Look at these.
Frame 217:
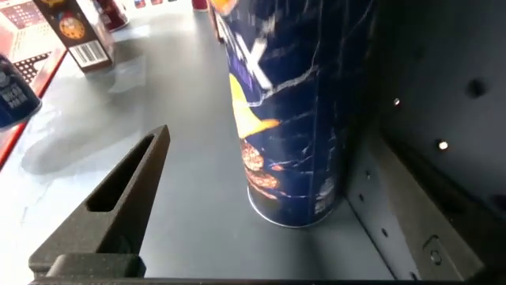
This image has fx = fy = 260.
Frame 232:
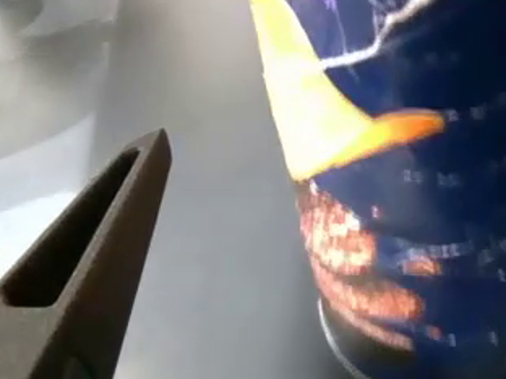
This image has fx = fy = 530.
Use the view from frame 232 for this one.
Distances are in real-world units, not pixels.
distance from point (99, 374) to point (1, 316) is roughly 0.8 inches
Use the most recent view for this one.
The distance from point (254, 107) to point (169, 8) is 4.2 inches.
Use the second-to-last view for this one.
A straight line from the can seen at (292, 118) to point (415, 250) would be 2.5 inches long.
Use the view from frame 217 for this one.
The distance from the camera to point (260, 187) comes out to 6.0 inches.
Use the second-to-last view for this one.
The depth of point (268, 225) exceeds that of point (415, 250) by 4.1 inches.
